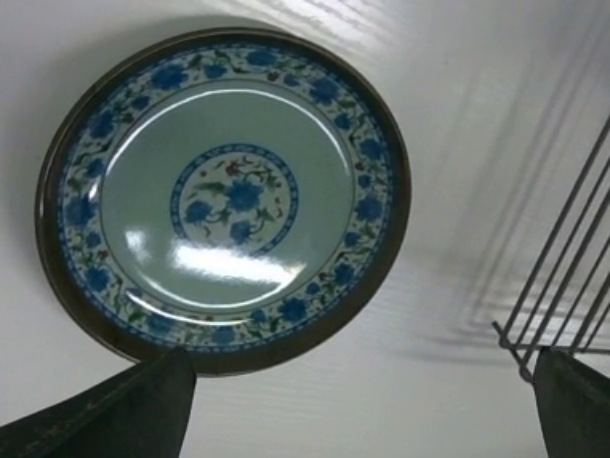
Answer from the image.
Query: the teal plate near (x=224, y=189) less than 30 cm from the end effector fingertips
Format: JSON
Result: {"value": true}
